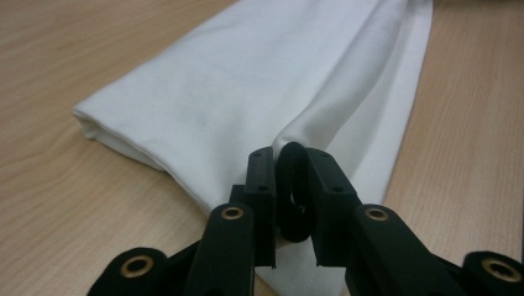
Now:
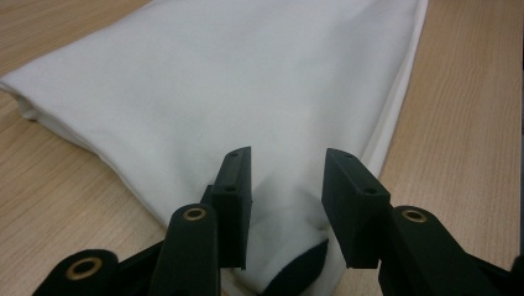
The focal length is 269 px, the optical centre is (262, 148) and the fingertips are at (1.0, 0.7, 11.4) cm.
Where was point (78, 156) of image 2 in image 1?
[131, 166]
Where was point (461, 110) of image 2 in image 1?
[467, 123]
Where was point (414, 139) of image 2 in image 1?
[423, 150]
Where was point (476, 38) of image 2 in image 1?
[482, 57]
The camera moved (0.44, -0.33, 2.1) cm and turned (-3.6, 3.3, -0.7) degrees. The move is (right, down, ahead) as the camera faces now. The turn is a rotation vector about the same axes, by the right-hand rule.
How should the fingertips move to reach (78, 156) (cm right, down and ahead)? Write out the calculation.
In image 1: (131, 166)
Lens distortion: small
With the camera's turn undone = (131, 166) rotated by (3.6, -3.3, 0.7) degrees = (111, 148)
Disparity in x = 111 − 78 = 33 px
Pixels from centre = 111 − 262 = -151 px
Depth = (focal length × move right − pixels from centre × move ahead) ÷ disparity = (269 × 0.44 − (-151) × 2.1) ÷ 33 = (118.36 − (-317.1)) ÷ 33 = 435.46 ÷ 33 = 13.2 cm
Right of the camera = (x − centre x) × depth ÷ focal length = (78 − 262) × 13.2 ÷ 269 = -9.0 cm
Down from the camera = (y − centre y) × depth ÷ focal length = (156 − 148) × 13.2 ÷ 269 = 0.4 cm
From the fingertips = (right, down, depth) − fingertips = (-9.0, 0.4, 13.2) − (1.0, 0.7, 11.4) = (-10.0, -0.3, 1.8) cm
Would closing now pinch that exact spot? no
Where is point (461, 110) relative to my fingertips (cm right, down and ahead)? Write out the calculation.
In image 1: (467, 123)
Lens distortion: small
With the camera's turn undone = (467, 123) rotated by (3.6, -3.3, 0.7) degrees = (445, 110)
Disparity in x = 445 − 461 = -16 px
Pixels from centre = 445 − 262 = 183 px
Depth = (focal length × move right − pixels from centre × move ahead) ÷ disparity = (269 × 0.44 − 183 × 2.1) ÷ (-16) = (118.36 − 384.3) ÷ (-16) = -265.94 ÷ (-16) = 16.6 cm
Right of the camera = (x − centre x) × depth ÷ focal length = (461 − 262) × 16.6 ÷ 269 = 12.3 cm
Down from the camera = (y − centre y) × depth ÷ focal length = (110 − 148) × 16.6 ÷ 269 = -2.3 cm
From the fingertips = (right, down, depth) − fingertips = (12.3, -2.3, 16.6) − (1.0, 0.7, 11.4) = (11.3, -3.0, 5.2) cm
Would closing now pinch that exact spot? no
